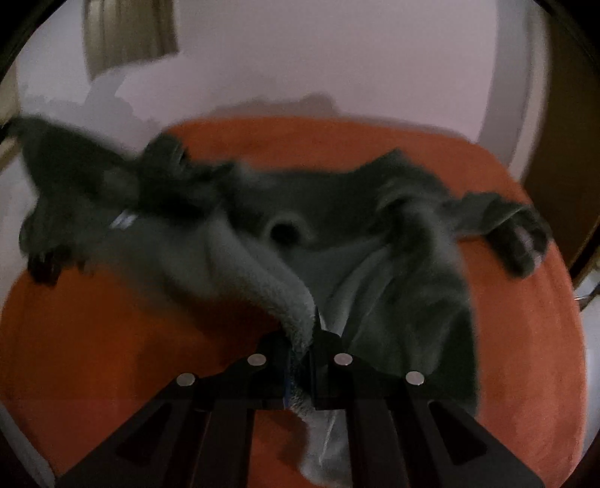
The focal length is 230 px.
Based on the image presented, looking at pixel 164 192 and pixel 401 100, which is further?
pixel 401 100

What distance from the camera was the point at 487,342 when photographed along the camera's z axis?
0.215 metres

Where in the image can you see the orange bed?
(525, 318)

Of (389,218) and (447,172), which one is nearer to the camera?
(389,218)

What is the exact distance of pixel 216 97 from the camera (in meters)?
0.884

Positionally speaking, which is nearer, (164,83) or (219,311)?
(219,311)

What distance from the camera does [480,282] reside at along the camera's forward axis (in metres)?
0.271

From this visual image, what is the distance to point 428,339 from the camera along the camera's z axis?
207mm

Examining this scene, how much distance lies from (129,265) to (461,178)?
0.690 meters

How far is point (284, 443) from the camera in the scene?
0.164 m

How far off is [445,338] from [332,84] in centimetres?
94.4

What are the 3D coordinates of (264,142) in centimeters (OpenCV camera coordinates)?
(-9.5, -30.2, 57.7)

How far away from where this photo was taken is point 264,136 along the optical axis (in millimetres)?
606

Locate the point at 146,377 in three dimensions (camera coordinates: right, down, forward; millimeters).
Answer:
(-175, 142, 194)

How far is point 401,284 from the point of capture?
256 mm

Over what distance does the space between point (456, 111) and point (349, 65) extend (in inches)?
18.50

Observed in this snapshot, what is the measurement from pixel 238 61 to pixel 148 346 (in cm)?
109.3

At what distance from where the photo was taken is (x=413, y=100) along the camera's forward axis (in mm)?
689
